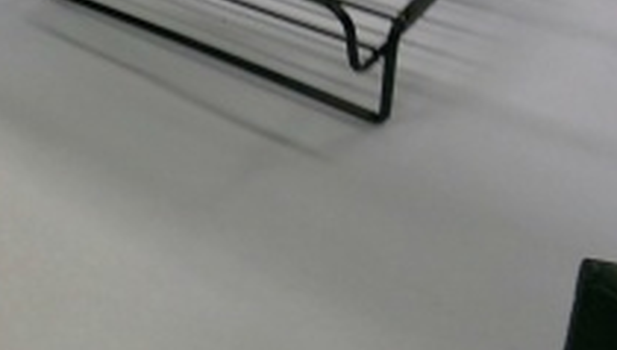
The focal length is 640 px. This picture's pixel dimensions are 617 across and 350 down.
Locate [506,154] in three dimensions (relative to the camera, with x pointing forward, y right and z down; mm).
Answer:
(235, 67, -6)

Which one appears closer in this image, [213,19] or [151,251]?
[151,251]

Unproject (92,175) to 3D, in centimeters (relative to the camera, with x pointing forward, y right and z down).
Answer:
(23.2, -8.1, 0.0)

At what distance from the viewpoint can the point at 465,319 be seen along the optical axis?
0.188 meters

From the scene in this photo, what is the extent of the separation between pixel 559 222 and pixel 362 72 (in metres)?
0.091

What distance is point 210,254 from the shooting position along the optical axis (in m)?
0.205

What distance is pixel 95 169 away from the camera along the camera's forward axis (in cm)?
23.3

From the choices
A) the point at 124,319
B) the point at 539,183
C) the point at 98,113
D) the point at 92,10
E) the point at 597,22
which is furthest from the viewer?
the point at 92,10

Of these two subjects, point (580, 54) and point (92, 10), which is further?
point (92, 10)

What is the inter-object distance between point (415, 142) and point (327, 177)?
0.036 meters

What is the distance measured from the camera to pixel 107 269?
20.1 cm

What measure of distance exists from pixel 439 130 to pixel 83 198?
0.131 meters

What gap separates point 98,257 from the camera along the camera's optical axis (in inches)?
8.06

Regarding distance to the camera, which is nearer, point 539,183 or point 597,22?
point 539,183

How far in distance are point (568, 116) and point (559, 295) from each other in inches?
3.11

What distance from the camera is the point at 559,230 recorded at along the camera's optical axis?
21.1cm

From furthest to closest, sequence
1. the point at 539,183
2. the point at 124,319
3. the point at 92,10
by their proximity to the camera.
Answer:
1. the point at 92,10
2. the point at 539,183
3. the point at 124,319

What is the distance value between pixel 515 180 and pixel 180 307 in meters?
0.118

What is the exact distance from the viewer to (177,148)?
0.241 meters

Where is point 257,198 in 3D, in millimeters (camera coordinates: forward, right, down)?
(222, -18, 8)

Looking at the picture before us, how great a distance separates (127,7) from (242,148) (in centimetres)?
11.9

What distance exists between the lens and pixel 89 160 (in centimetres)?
23.7

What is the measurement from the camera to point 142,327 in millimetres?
185
